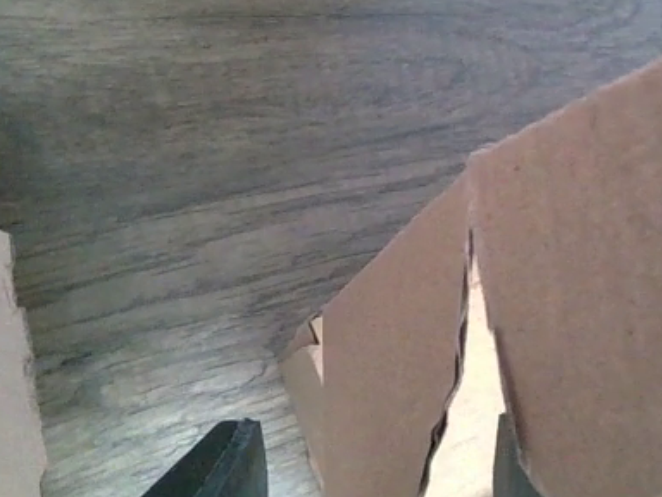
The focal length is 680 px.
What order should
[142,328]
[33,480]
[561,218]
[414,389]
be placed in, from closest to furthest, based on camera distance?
1. [561,218]
2. [414,389]
3. [33,480]
4. [142,328]

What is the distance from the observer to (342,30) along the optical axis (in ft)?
0.811

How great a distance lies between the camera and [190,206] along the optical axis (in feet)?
0.710

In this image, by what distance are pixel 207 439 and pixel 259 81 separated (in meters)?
0.168

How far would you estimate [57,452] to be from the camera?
7.49 inches

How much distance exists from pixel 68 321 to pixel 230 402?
0.170 ft

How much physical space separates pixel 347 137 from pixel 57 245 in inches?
3.91

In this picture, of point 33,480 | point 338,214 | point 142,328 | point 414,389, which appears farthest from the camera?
point 338,214

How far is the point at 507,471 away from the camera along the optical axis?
85 millimetres

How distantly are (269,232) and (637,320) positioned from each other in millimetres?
171

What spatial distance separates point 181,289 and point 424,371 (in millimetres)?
123

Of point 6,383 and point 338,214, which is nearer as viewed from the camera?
point 6,383

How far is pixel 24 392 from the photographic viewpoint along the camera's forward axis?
0.159 metres

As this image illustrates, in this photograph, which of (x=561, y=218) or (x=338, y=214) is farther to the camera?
(x=338, y=214)

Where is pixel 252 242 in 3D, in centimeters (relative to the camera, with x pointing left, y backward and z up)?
(2.5, -21.8, 0.2)

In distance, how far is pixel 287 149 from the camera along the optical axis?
0.230m

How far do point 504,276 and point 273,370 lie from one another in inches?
5.67

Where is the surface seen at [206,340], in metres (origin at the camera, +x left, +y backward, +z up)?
(0.037, -0.207, -0.027)

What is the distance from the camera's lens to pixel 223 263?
214mm

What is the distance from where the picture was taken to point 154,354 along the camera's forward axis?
20.2cm

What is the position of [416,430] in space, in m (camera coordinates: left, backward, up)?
(-0.013, -0.105, -0.028)

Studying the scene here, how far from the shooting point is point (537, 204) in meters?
0.068

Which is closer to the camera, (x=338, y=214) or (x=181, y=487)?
(x=181, y=487)
